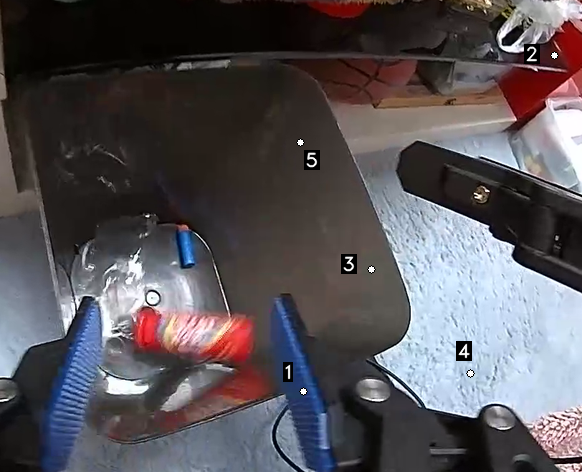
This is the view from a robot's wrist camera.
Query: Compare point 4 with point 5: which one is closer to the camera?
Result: That would be point 5.
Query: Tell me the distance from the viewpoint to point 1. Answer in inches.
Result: It's roughly 3.6 inches from the lens.
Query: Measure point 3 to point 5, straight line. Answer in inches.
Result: roughly 4.1 inches
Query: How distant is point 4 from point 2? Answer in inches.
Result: The distance is about 21.5 inches.
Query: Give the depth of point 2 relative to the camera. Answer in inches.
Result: Around 25.2 inches.
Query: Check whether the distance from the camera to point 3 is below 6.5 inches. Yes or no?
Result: no
